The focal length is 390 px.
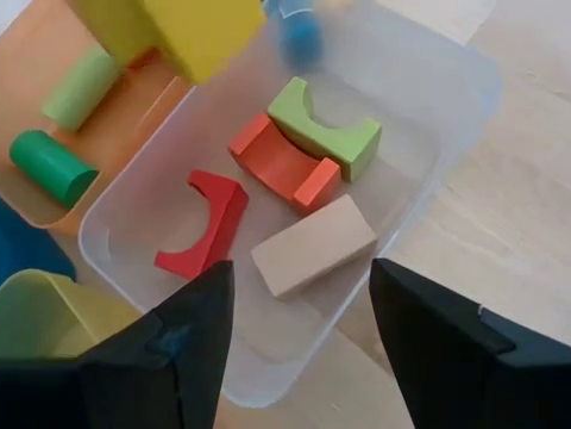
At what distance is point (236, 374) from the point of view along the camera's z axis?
21.9cm

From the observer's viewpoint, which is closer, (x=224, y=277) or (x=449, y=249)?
(x=224, y=277)

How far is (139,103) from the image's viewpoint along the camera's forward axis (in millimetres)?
284

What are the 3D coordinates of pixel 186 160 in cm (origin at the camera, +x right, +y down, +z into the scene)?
(-5.8, -3.1, 22.2)

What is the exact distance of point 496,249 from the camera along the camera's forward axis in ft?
0.711

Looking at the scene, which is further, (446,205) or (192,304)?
(446,205)

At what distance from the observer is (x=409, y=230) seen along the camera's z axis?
227 mm

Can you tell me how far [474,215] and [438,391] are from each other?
16.9 centimetres

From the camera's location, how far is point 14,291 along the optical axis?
0.187 meters

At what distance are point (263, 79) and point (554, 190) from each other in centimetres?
17.9

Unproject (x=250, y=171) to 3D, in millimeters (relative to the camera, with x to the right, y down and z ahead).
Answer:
(-21, -26, 234)

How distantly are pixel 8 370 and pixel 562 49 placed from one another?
307 millimetres

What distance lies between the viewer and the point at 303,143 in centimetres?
23.1

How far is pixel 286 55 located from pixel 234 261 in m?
0.133

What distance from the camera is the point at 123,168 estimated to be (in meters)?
0.195

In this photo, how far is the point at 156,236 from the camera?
0.787 feet
